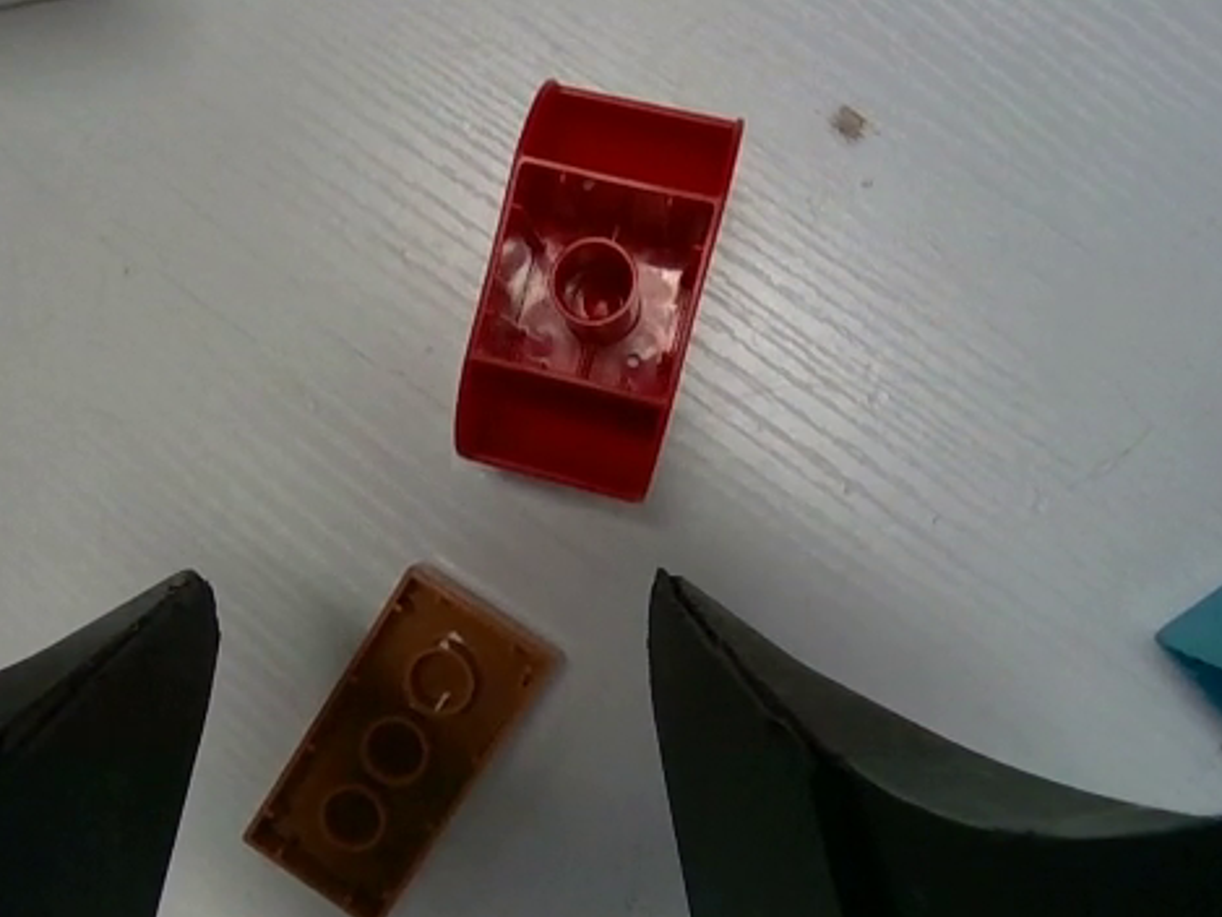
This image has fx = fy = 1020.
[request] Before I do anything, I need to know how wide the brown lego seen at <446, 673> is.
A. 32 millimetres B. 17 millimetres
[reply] A
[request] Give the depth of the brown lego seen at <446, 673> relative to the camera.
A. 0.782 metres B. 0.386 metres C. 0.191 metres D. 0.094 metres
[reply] C
